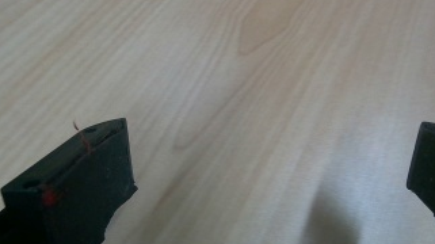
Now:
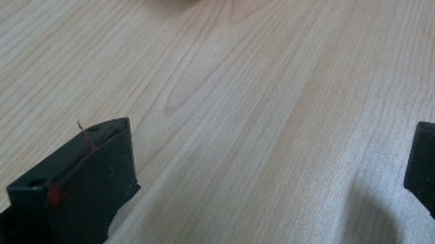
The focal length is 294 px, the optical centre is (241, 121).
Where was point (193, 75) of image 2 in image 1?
[201, 110]
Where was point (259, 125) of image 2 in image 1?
[269, 169]
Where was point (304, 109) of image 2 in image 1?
[312, 153]
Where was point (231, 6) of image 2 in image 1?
[239, 35]
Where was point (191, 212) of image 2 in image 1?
out of view
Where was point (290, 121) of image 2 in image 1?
[299, 166]
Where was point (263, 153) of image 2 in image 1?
[273, 200]
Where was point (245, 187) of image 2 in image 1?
[256, 236]
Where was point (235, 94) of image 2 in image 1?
[244, 134]
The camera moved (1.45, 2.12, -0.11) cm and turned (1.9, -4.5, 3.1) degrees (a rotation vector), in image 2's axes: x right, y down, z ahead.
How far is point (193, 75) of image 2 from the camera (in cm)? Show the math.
In image 1: (201, 110)
Lens distortion: small
Without the rotation = (201, 110) rotated by (-1.9, 4.5, -3.1) degrees = (224, 121)
Parallax in y = 121 - 75 = 46 px
Pixels from centre = 121 - 121 = 0 px
Depth = (focal length * move down - pixels from centre * move ahead) / parallax = (294 * 2.12 - 0 * (-0.11)) / 46 = (623.28 - 0) / 46 = 623.28 / 46 = 13.5 cm
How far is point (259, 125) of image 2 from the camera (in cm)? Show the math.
In image 1: (269, 169)
Lens distortion: small
Without the rotation = (269, 169) rotated by (-1.9, 4.5, -3.1) degrees = (296, 177)
Parallax in y = 177 - 125 = 52 px
Pixels from centre = 177 - 121 = 56 px
Depth = (focal length * move down - pixels from centre * move ahead) / parallax = (294 * 2.12 - 56 * (-0.11)) / 52 = (623.28 - (-6.16)) / 52 = 629.44 / 52 = 12.1 cm
